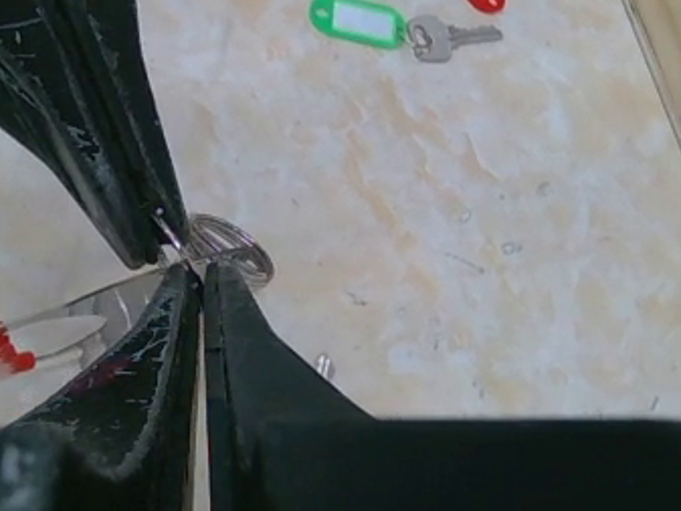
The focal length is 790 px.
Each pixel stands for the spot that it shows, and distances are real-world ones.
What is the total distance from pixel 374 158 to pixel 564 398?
130 millimetres

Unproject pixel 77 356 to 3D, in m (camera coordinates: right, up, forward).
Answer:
(-0.096, -0.037, 0.283)

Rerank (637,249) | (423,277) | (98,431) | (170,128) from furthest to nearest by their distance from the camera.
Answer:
(637,249) > (423,277) > (170,128) > (98,431)

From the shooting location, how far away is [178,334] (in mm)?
106

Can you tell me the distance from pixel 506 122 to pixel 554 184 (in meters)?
0.037

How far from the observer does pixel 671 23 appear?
16.53 inches

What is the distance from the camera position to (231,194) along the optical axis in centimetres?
32.6

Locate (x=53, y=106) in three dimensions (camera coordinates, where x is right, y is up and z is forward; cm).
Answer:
(-4.7, 2.4, 12.3)

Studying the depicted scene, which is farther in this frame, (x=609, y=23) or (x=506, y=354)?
(x=609, y=23)

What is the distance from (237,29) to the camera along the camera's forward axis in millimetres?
349

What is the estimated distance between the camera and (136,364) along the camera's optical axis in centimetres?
9.5

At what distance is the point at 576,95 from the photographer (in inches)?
16.22

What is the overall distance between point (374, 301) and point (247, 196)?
68mm

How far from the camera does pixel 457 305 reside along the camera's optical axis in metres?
0.352

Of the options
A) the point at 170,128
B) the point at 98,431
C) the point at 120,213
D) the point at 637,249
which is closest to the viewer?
the point at 98,431

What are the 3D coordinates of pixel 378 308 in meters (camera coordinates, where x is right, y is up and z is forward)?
(0.015, -0.021, 0.338)

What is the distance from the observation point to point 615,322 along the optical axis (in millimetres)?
381

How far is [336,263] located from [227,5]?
12.8 centimetres

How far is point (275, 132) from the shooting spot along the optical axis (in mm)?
342

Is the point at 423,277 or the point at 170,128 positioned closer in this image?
the point at 170,128

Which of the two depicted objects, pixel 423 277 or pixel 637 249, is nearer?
pixel 423 277

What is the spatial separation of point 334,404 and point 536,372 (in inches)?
11.25
